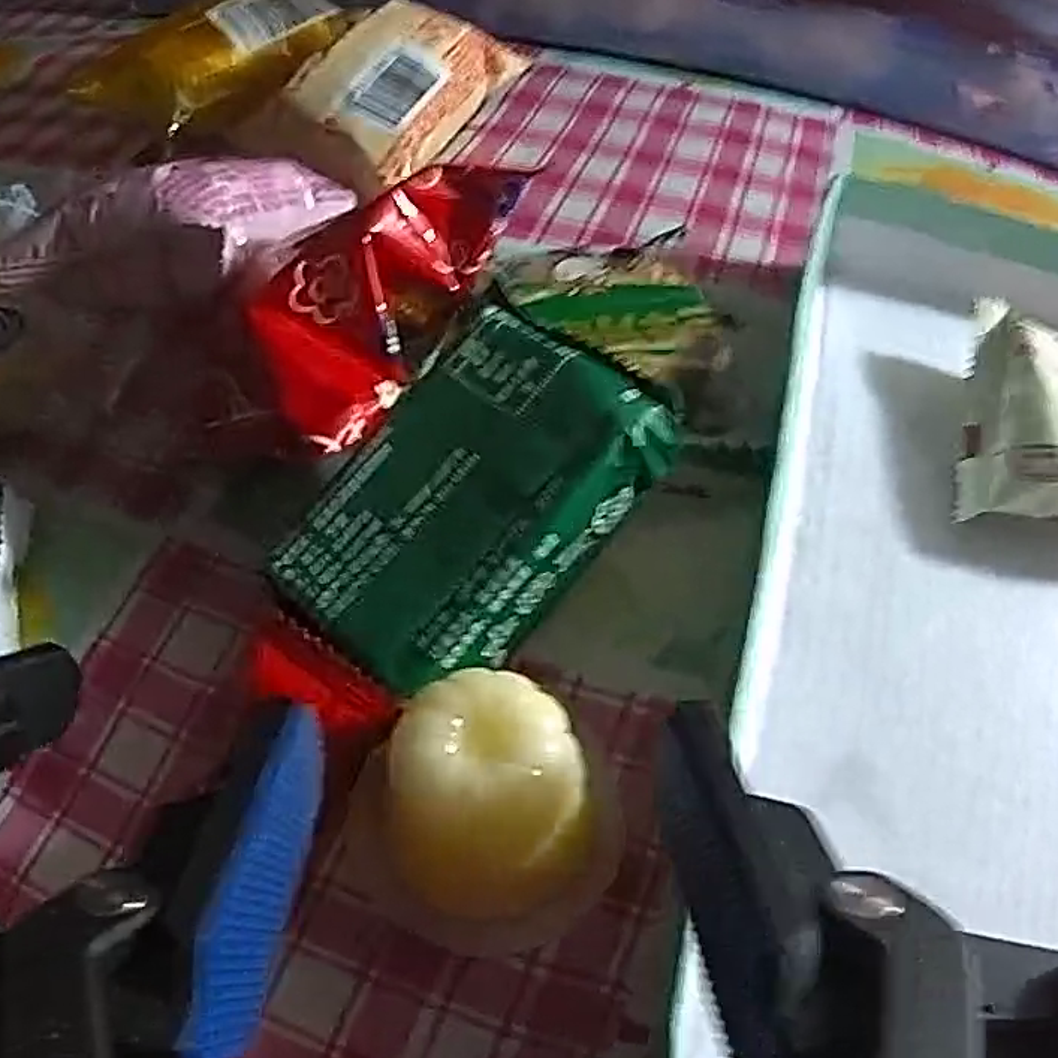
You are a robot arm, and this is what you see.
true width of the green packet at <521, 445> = 1.7in
